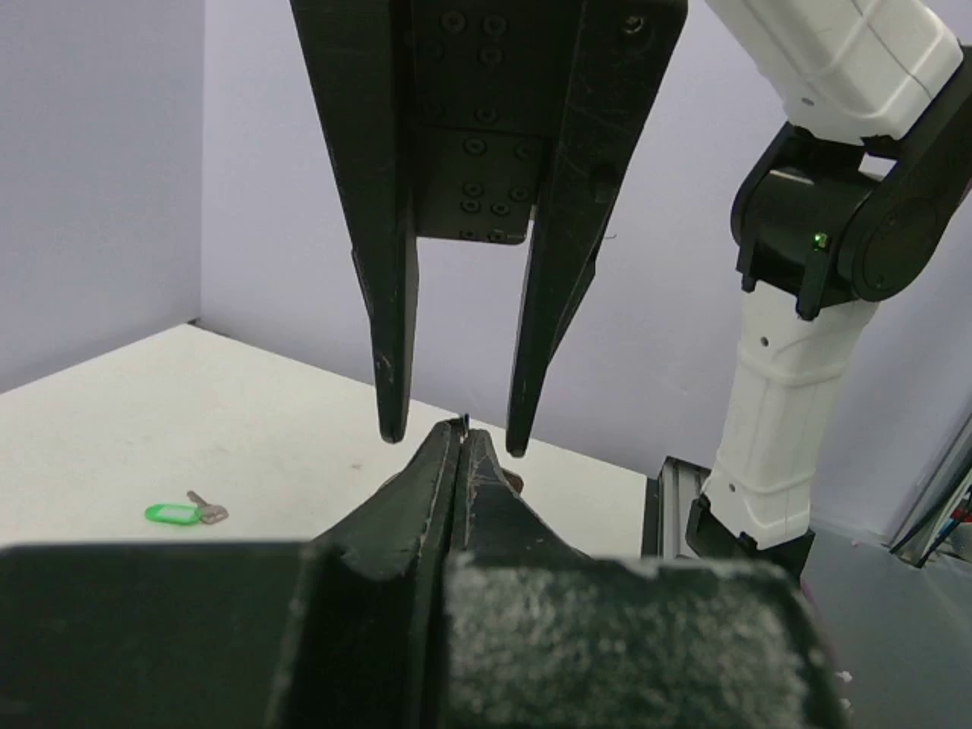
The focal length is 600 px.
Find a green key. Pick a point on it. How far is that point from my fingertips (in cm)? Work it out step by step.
Where the fingertips would meet: at (462, 440), depth ≈ 14.9 cm
Green key: at (179, 515), depth ≈ 53.2 cm
Ahead = object depth - fingertip depth = 53.2 - 14.9 = 38.3 cm
Right of the fingertips ≈ -26.7 cm
Down from the fingertips ≈ 11.2 cm
Total distance = sqrt(ahead^2 + right^2 + down^2) = sqrt(38.3^2 + (-26.7)^2 + 11.2^2) = 48.0 cm
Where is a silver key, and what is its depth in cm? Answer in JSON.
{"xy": [214, 512], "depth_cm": 54.8}
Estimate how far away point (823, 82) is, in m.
0.280
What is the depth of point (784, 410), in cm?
38.1
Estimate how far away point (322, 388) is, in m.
0.800
